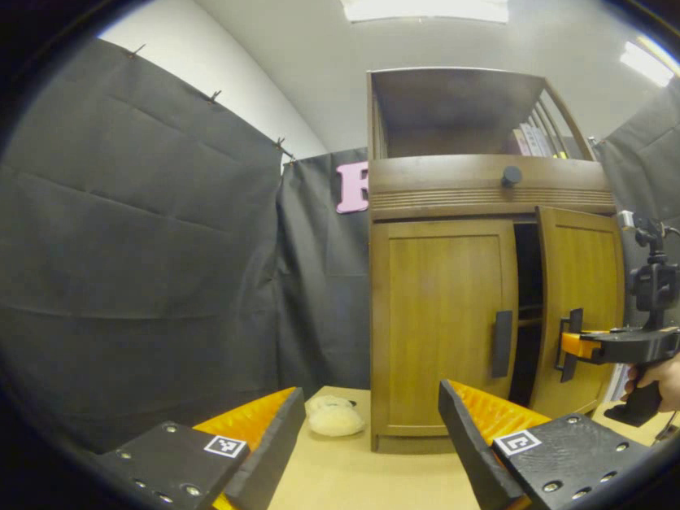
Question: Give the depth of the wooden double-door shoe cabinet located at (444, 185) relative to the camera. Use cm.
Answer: Approx. 53.6 cm

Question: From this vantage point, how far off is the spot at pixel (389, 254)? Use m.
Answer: Approx. 0.550 m

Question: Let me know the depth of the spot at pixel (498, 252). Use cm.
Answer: Approx. 49.0 cm

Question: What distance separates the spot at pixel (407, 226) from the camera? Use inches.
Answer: Approx. 21.5 in

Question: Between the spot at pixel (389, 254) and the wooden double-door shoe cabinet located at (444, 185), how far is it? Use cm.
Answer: Approx. 21.9 cm

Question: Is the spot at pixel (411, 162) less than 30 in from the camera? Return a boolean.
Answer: True

